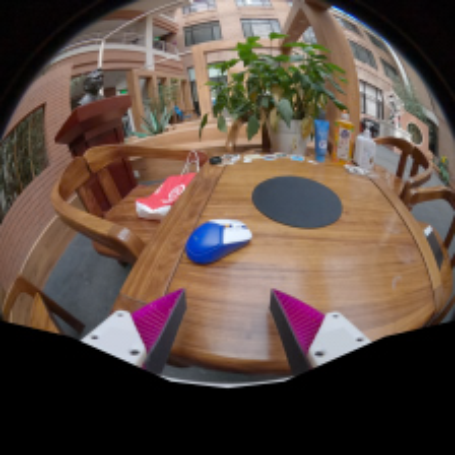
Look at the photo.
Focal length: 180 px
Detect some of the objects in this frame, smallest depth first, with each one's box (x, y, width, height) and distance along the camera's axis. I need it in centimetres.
- blue and white mouse: [185, 219, 67, 45]; 25.7 cm
- black round mat: [252, 177, 91, 51]; 36.4 cm
- yellow bottle: [333, 110, 22, 55]; 44.7 cm
- white pump bottle: [353, 126, 23, 45]; 47.8 cm
- blue tube: [315, 120, 14, 42]; 48.3 cm
- red paper bag: [136, 173, 61, 46]; 62.6 cm
- wooden chair: [51, 144, 138, 120]; 71.3 cm

